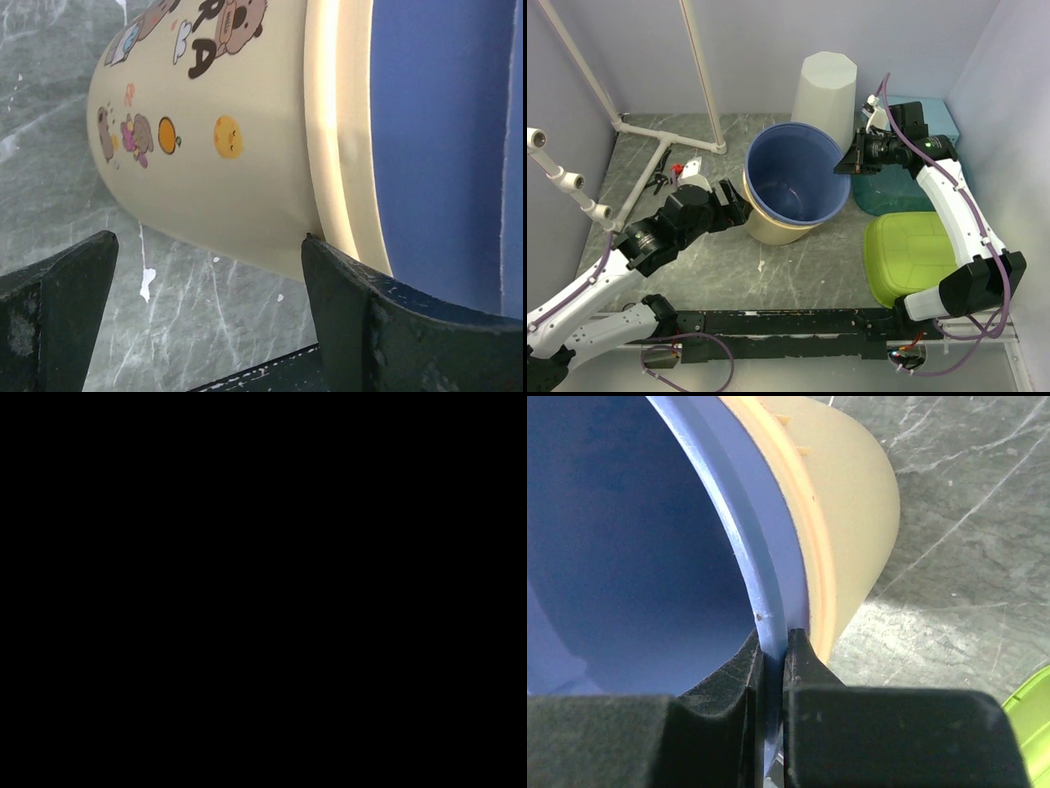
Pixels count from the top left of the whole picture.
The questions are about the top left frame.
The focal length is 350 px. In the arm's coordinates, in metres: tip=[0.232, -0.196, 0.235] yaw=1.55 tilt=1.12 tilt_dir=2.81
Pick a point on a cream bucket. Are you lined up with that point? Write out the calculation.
Cream bucket: pixel (238, 163)
Spot straight below the gripper: (88, 243)
Offset right in the image: about 0.003 m
Offset up in the image: about 0.030 m
Image right, in the arm's axes = (cos(yaw), sin(yaw)) = (cos(1.55), sin(1.55)) = (0.021, 1.000)
Image up, in the arm's axes = (-sin(yaw), cos(yaw)) = (-1.000, 0.021)
Move = offset right * image right + offset up * image up = 0.003 * (0.021, 1.000) + 0.030 * (-1.000, 0.021) = (-0.030, 0.004) m
Goal = tip + move = (0.232, -0.196) + (-0.030, 0.004) = (0.202, -0.192) m
Length of the move = sqrt((-0.030)^2 + 0.004^2) = 0.030 m
Lined up (within 0.02 m)? 0.030 >= 0.02, so no
